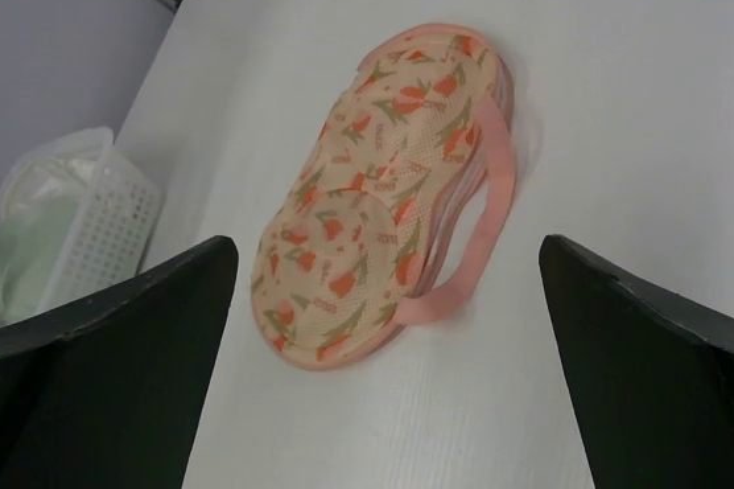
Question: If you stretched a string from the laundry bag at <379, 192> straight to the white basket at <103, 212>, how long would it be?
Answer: 333 mm.

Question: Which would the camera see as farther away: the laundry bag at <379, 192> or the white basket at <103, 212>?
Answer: The white basket.

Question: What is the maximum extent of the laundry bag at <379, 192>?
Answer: 302 mm.

